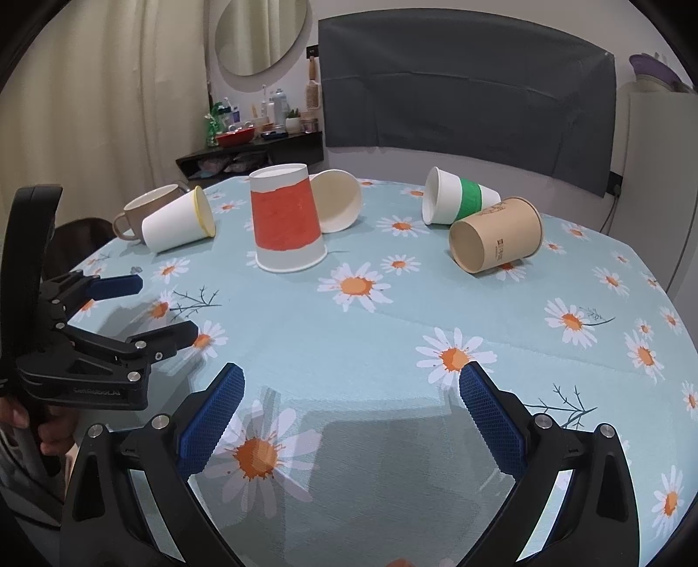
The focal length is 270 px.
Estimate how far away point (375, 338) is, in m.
0.179
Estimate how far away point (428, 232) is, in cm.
30.9
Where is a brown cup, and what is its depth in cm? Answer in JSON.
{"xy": [505, 233], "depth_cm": 20.8}
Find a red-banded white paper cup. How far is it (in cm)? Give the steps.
Location: (289, 240)
Opposite edges: (253, 223), (317, 213)
Apparent size = √((317 - 253)² + (223 - 213)²) = 65 px
Physical size ≈ 5.9 cm
Distance from the camera = focal length × physical size / apparent size = 270 × 5.9 / 65 = 24.5 cm
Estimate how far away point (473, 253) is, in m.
0.223
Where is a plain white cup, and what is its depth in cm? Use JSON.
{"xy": [185, 221], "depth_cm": 27.7}
